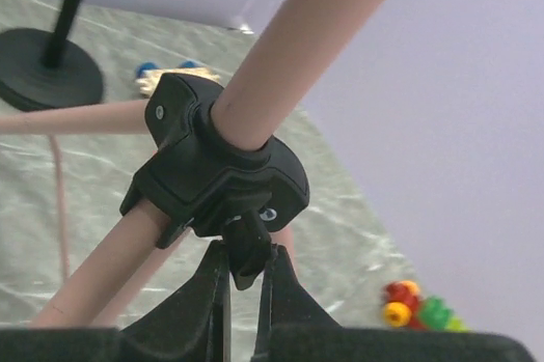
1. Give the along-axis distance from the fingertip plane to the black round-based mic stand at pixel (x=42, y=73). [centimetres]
About 28.7 centimetres
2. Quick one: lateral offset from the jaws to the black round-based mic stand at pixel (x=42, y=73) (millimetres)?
214 millimetres to the left
